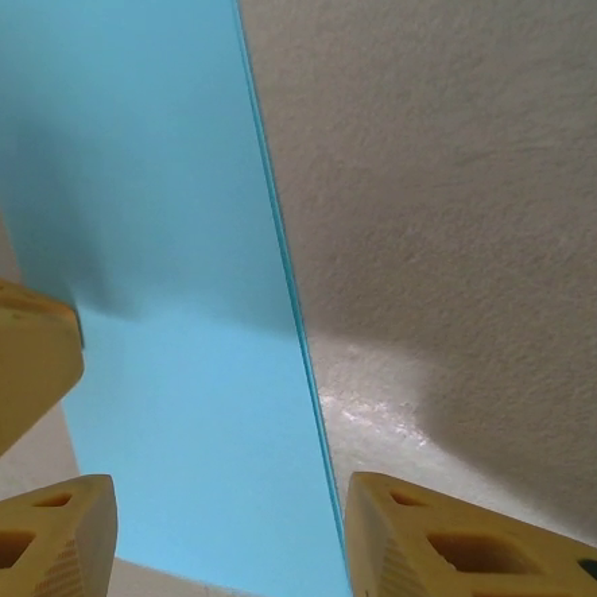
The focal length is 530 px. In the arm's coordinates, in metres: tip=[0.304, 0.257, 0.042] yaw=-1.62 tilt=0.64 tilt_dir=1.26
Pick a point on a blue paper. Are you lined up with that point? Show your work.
Blue paper: pixel (107, 95)
Where the gripper would land if lowered straight down: (315, 425)
Gap right in the picture ≈ -0.058 m
Gap up in the picture ≈ 0.071 m
Picture right, in the arm's axes = (cos(yaw), sin(yaw)) = (cos(-1.62), sin(-1.62)) = (-0.049, -0.999)
Picture up, in the arm's axes = (-sin(yaw), cos(yaw)) = (0.999, -0.049)
Move = gap right × picture right + gap up × picture up = -0.058 × (-0.049, -0.999) + 0.071 × (0.999, -0.049) = (0.074, 0.054) m
New position = tip + move = (0.304, 0.257) + (0.074, 0.054) = (0.378, 0.311) m
Distance to move = √(0.074² + 0.054²) = 0.092 m
Lined up (within 0.02 m)? 0.092 ≥ 0.02, so no
